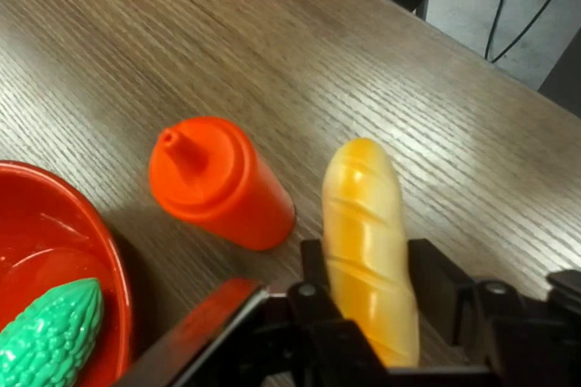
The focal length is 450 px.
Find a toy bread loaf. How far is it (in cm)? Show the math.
Pixel: (364, 240)
Edge pixels: (326, 260), (406, 249)
Apparent size = sqrt((406 - 326)**2 + (260 - 249)**2) = 81 px
True size ~ 2.8 cm
Distance = focal length * true size / apparent size = 450 * 2.8 / 81 = 15.6 cm
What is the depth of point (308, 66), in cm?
24.0
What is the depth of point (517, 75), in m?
0.90
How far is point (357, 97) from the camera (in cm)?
23.0
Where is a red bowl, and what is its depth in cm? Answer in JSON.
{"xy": [3, 234], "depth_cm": 24.9}
